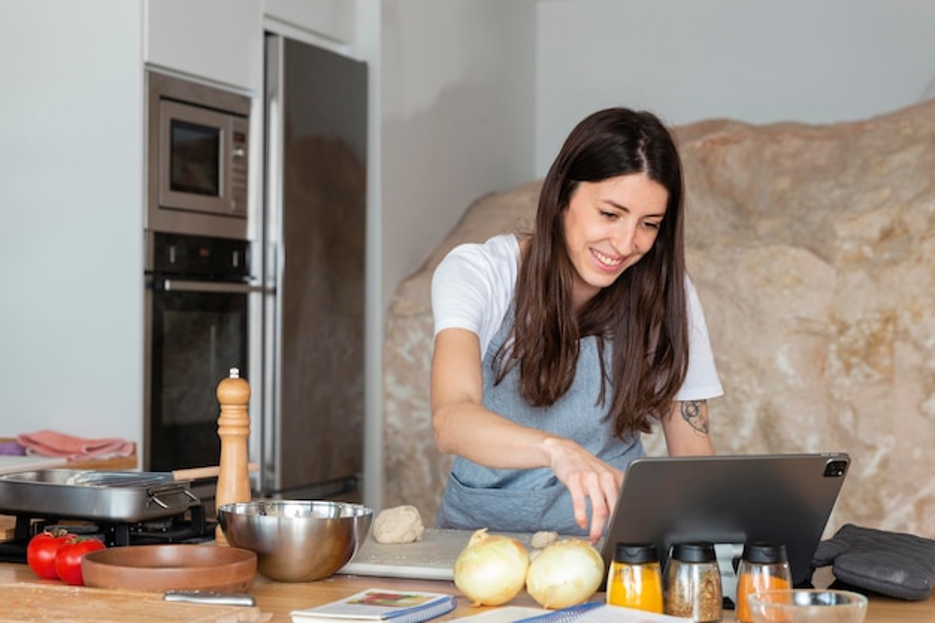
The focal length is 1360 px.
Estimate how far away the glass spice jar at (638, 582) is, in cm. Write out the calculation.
Endpoints: (635, 543), (635, 609)
Actual size: about 6.9 cm
Size in pixels = 609 - 543 = 66 px
Depth = focal length * actual size / size in pixels = 1360 * 6.9 / 66 = 142.2 cm
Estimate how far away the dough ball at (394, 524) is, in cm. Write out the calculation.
Endpoints: (371, 527), (424, 527)
Actual size: about 7.4 cm
Size in pixels = 424 - 371 = 53 px
Depth = focal length * actual size / size in pixels = 1360 * 7.4 / 53 = 189.9 cm
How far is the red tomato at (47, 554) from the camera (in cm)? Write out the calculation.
Endpoints: (60, 529), (42, 579)
Actual size: about 6.4 cm
Size in pixels = sqrt((60 - 42)^2 + (579 - 529)^2) = 53 px
Depth = focal length * actual size / size in pixels = 1360 * 6.4 / 53 = 164.2 cm
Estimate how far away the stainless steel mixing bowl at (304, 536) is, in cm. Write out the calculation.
Endpoints: (217, 518), (373, 518)
Actual size: about 18.2 cm
Size in pixels = 373 - 217 = 156 px
Depth = focal length * actual size / size in pixels = 1360 * 18.2 / 156 = 158.7 cm
